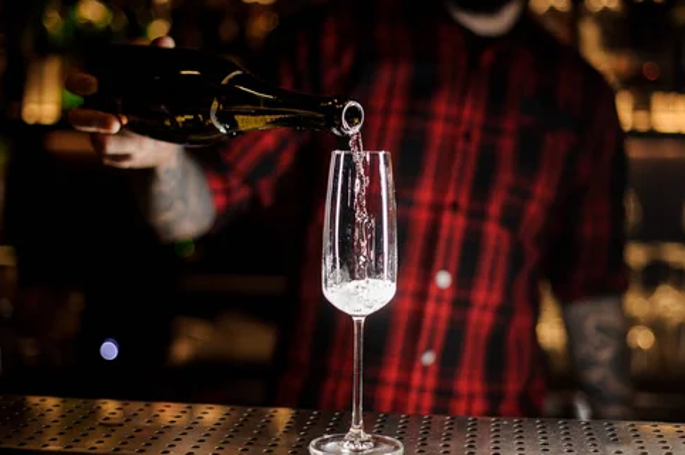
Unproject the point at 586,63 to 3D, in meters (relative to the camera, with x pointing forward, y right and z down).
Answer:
(2.39, 0.47, -0.32)

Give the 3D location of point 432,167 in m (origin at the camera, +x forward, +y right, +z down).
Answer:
(2.24, 0.16, -0.11)

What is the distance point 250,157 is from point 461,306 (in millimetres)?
466

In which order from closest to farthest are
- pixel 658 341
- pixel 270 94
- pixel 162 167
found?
1. pixel 270 94
2. pixel 162 167
3. pixel 658 341

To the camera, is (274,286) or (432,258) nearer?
(432,258)

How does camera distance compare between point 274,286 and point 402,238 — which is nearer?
point 402,238

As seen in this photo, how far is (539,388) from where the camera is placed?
231 cm

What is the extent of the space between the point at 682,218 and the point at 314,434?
243cm

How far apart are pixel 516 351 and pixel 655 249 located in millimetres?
1352

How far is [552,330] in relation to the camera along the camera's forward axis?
11.3ft

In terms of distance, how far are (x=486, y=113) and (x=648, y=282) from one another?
1.36 metres

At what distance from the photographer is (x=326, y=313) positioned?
224 cm

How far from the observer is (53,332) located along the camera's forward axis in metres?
3.53

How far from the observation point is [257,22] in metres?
3.49

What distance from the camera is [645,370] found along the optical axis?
343 cm

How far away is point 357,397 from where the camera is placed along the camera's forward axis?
4.17 feet

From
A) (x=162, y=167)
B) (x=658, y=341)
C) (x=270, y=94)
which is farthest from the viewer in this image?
(x=658, y=341)

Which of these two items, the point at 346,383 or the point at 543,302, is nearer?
the point at 346,383

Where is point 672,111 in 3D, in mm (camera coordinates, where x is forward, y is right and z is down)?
(3418, 919, -322)

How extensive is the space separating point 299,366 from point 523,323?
0.42 metres

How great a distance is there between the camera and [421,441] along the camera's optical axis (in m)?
1.33

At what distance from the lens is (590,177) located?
2302 mm

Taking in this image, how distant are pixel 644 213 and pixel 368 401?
157 cm
